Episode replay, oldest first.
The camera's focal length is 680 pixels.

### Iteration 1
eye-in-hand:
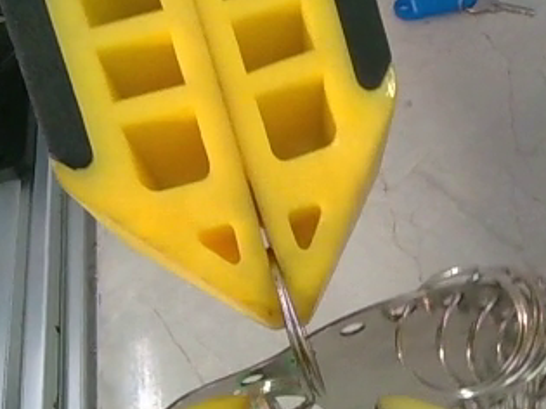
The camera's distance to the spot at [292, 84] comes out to 9.6 cm.

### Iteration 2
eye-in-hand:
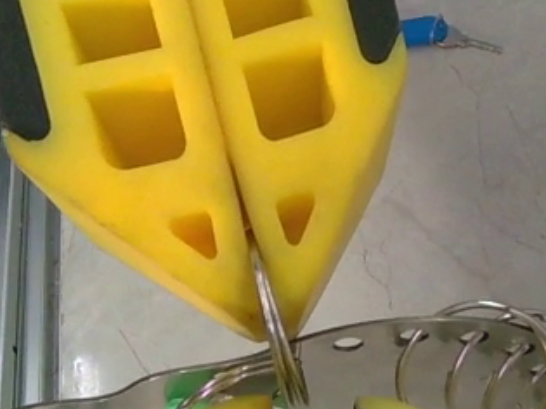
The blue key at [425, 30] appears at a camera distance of 39.5 cm.
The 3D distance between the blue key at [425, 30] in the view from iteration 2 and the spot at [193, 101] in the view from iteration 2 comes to 33.9 cm.
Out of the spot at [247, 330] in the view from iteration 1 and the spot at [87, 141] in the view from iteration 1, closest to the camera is the spot at [87, 141] in the view from iteration 1.
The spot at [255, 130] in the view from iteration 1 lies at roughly 9.7 cm from the camera.
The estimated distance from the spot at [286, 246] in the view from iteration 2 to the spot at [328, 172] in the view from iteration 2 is 1.1 cm.
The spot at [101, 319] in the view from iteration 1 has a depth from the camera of 33.2 cm.
